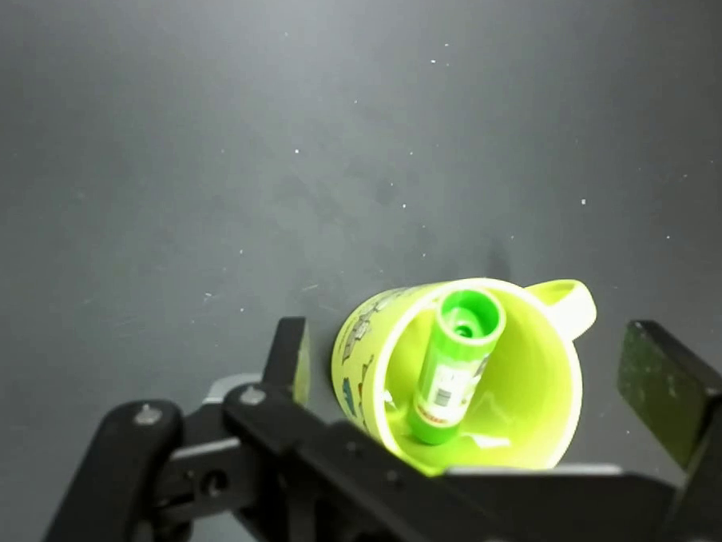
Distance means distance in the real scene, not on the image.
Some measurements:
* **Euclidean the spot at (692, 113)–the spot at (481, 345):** 10.4 inches
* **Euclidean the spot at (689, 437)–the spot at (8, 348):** 11.1 inches
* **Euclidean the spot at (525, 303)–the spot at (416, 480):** 6.1 inches
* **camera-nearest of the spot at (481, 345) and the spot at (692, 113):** the spot at (481, 345)
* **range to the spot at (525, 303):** 9.0 inches
